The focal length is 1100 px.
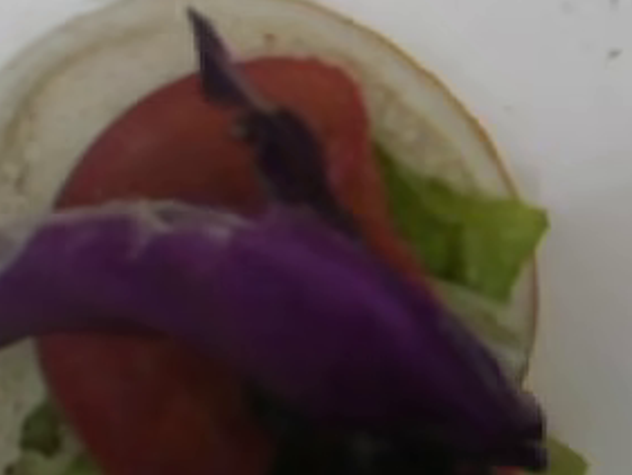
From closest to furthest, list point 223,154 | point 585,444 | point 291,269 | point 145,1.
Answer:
point 291,269 → point 223,154 → point 145,1 → point 585,444

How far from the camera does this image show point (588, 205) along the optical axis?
6.83 inches

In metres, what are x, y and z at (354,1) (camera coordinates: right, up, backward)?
(0.006, 0.035, -0.164)

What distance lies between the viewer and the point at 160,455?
134mm

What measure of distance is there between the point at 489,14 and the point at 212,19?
43 millimetres

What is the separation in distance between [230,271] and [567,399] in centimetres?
9.5

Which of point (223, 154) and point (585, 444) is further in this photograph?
point (585, 444)

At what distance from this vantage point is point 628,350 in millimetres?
180

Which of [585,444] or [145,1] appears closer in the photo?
[145,1]

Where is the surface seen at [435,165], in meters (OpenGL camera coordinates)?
(0.016, 0.010, -0.146)

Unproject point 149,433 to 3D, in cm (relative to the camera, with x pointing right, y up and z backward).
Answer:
(-2.0, -2.4, -13.3)

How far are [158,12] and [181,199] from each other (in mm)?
35

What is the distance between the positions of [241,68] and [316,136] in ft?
0.052

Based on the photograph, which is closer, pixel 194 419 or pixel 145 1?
pixel 194 419

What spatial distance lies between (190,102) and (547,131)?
6.3 centimetres

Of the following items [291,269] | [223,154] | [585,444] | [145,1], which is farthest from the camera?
[585,444]

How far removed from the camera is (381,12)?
16.4cm

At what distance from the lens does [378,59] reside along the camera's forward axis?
0.493 ft

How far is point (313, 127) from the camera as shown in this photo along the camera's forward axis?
0.135m

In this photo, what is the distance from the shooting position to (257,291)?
104mm

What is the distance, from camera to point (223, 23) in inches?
5.95

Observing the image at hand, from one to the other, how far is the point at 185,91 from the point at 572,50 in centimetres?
6.4

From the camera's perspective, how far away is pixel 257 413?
13.1 centimetres
